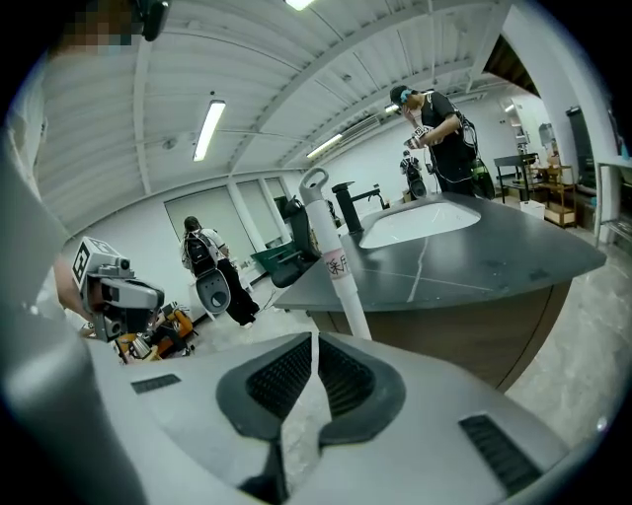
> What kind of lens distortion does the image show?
Strong fisheye curving with dark corners
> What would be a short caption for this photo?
Fisheye view of a busy workshop room
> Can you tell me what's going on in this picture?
A fisheye camera looks over a gripper into a white-walled room where people wearing backpack-like gear stand near a dark countertop with a white basin.
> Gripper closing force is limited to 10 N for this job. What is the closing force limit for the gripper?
10 N
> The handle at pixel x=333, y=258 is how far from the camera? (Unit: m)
0.14 m
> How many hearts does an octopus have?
An octopus has three hearts.
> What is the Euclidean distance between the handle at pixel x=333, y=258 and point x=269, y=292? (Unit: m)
2.59 m
